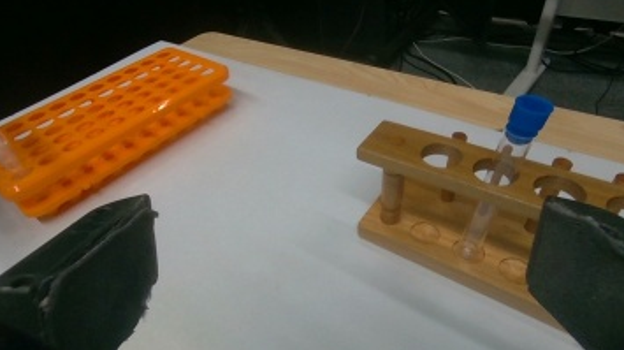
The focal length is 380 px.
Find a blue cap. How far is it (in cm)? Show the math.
Position in the image: (533, 108)
Endpoints: (515, 141), (538, 95)
Size in the image = √((538 - 515)² + (141 - 95)²) = 51 px
Actual size ≈ 2.3 cm
Depth = focal length × actual size / size in the image = 380 × 2.3 / 51 = 17.1 cm
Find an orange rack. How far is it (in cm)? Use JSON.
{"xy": [81, 139], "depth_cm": 35.1}
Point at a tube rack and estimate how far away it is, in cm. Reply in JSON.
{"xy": [415, 220], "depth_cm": 27.4}
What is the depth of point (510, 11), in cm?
185.1
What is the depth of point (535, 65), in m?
1.510
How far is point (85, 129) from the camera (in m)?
0.370
